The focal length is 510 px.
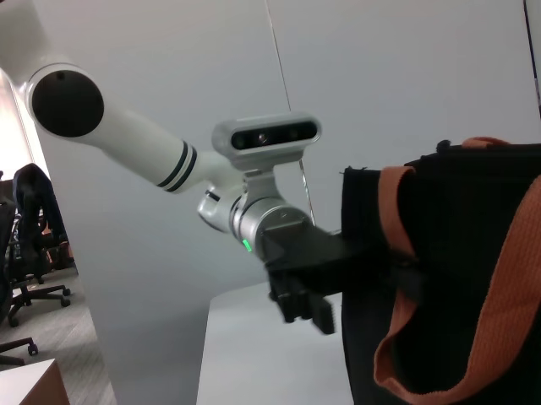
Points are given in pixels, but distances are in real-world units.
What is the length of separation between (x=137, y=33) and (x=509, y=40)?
0.59m

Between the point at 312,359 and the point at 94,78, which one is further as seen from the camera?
the point at 94,78

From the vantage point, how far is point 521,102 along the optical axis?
0.85m

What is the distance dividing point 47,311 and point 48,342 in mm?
664

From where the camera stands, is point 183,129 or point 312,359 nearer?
point 312,359

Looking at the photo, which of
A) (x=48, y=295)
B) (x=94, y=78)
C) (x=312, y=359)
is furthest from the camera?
(x=48, y=295)

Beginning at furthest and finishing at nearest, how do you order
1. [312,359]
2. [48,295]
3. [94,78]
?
[48,295] → [94,78] → [312,359]

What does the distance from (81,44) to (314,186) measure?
422mm

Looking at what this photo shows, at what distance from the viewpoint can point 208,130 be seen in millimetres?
815

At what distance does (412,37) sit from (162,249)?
527mm

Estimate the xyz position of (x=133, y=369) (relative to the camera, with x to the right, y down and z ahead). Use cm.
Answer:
(-23.6, 27.3, 85.0)

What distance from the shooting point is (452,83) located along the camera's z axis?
0.84m

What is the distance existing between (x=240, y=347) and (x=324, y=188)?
0.33m

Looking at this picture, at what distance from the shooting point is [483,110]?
0.84 metres

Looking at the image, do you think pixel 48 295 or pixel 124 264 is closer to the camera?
pixel 124 264

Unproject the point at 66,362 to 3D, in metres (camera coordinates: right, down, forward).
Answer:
(-1.043, 0.790, 2.568)

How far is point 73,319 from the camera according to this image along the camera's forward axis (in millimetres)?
3248

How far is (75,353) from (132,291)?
6.841 feet

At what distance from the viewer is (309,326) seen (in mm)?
620

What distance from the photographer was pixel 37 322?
3.33 m

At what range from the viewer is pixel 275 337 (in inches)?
24.26

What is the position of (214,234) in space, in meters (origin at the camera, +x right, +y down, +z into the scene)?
(-0.101, 0.050, 0.835)

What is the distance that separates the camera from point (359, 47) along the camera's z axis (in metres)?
0.82
